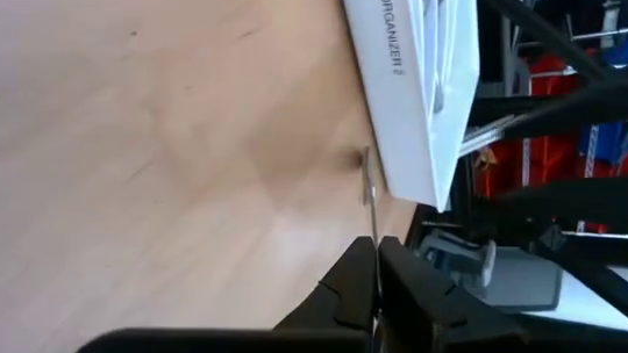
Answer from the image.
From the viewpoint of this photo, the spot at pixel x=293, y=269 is 0.21 m away.
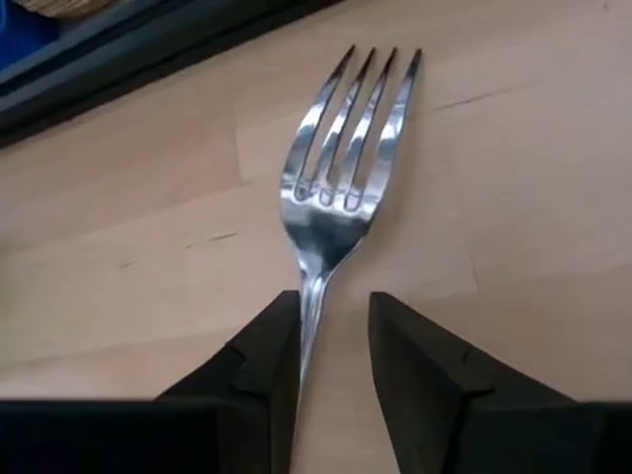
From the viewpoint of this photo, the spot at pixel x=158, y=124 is 0.17 m away.
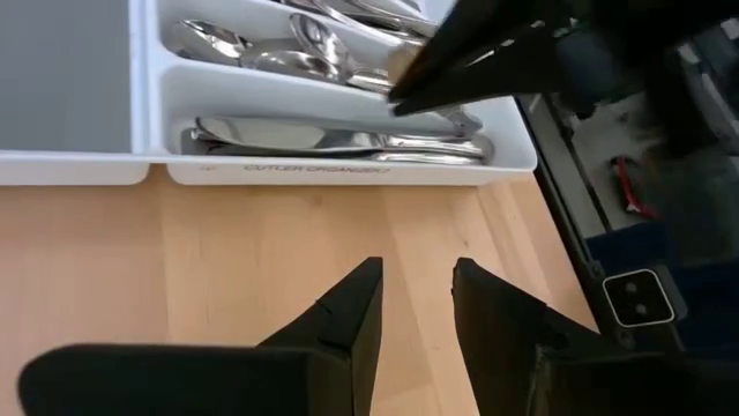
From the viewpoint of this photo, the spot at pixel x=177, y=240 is 0.20 m away.
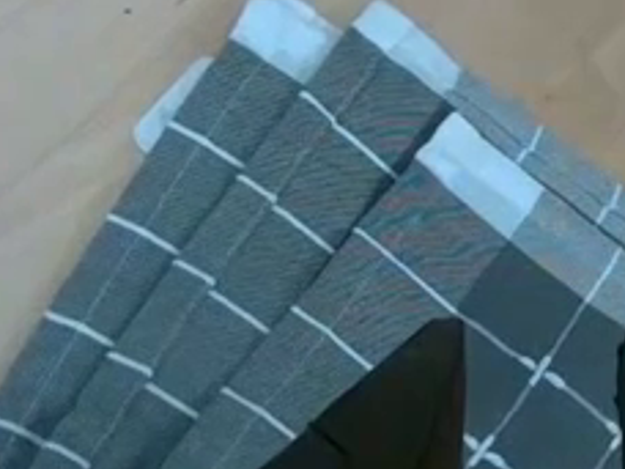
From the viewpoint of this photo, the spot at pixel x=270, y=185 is 0.27 m away.
